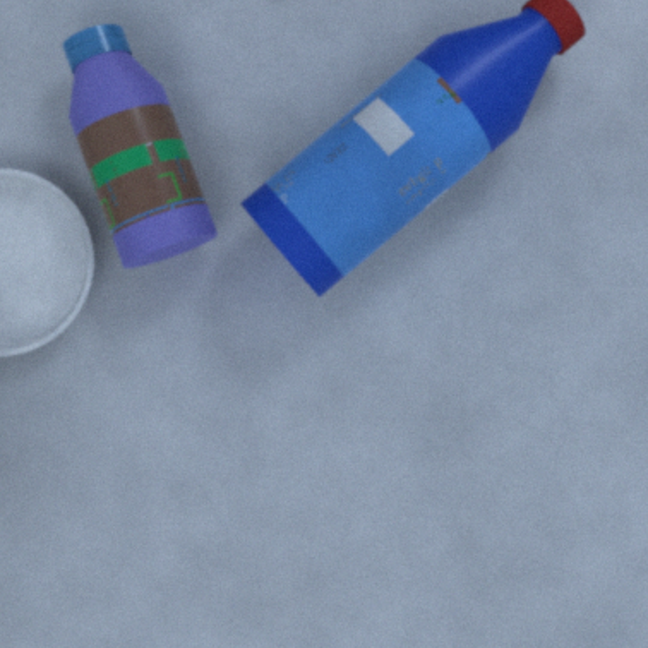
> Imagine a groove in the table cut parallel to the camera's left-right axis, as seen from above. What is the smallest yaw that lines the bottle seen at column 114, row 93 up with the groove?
69°
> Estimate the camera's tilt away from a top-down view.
2°
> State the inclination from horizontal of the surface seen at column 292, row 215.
12°
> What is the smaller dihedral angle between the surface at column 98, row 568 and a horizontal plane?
0°
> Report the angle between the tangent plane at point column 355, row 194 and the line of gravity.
79°
